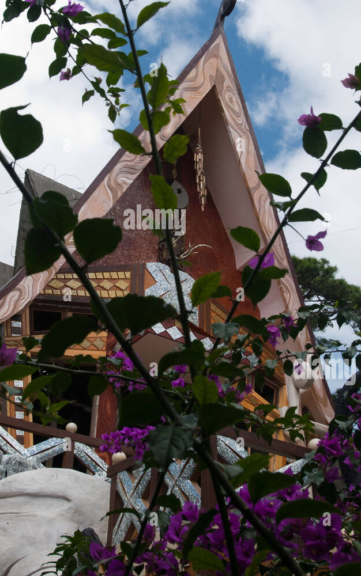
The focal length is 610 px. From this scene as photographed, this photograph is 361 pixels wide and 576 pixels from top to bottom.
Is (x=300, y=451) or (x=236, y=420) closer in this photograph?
(x=236, y=420)

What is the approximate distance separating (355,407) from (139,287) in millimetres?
3207

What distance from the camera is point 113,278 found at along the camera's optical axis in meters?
4.90

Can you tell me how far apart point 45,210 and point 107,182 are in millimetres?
4505

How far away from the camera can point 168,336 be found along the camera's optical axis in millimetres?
4754

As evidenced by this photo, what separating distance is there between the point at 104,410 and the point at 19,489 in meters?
1.22

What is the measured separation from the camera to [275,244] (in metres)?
5.77

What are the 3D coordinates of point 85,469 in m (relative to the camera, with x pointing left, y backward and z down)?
(0.79, -5.16, 1.50)

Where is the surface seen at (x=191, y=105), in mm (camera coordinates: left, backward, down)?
(-104, -5527, -1667)

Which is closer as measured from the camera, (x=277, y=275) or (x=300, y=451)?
(x=277, y=275)

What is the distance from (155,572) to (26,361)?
51 cm

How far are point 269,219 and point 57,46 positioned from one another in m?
4.69

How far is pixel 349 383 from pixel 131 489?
1192mm

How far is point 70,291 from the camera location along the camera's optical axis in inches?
193

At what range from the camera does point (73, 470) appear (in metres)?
4.05

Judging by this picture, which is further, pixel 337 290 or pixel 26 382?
pixel 337 290

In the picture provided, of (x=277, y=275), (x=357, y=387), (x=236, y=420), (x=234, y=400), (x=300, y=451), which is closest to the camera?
(x=236, y=420)

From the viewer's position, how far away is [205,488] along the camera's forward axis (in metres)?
2.52

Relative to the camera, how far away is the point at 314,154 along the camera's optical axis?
883 mm

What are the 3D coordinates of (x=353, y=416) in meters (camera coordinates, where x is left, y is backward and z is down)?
(-0.44, -1.59, 0.32)

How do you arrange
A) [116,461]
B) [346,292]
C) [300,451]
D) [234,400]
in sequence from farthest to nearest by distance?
1. [346,292]
2. [116,461]
3. [300,451]
4. [234,400]

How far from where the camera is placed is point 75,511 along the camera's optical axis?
3.69m

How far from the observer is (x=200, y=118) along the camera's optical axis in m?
6.17
